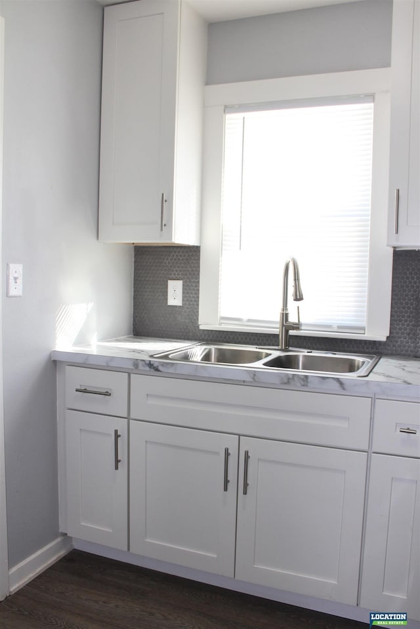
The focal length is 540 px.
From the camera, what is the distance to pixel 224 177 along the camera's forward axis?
2.60 metres

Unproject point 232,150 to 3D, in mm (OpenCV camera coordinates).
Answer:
(109, -788, 2576)

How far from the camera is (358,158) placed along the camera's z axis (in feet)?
7.70

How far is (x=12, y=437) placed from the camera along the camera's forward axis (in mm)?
2041

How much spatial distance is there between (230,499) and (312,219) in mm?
1267

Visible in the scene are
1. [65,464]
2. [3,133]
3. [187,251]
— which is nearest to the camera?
[3,133]

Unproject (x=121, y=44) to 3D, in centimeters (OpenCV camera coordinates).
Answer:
(-40, -121, 239)

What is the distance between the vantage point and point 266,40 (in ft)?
8.13

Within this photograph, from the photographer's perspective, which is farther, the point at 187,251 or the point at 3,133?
the point at 187,251

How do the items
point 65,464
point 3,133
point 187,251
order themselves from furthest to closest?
point 187,251
point 65,464
point 3,133

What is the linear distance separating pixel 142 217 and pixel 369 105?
1.10 meters

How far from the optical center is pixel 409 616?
1.78 m

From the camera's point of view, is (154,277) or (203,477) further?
(154,277)

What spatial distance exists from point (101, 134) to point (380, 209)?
1.30 meters

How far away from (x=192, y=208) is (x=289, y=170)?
0.48 m

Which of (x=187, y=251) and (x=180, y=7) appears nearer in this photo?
(x=180, y=7)

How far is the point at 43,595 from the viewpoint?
2.04 metres

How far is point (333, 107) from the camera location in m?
2.37

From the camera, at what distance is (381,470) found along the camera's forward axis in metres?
1.78

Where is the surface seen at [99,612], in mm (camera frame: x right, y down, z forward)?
(-401, 1083, 1946)

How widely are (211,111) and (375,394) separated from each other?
1561mm

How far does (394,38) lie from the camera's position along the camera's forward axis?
1996mm

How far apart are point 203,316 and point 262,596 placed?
125 cm
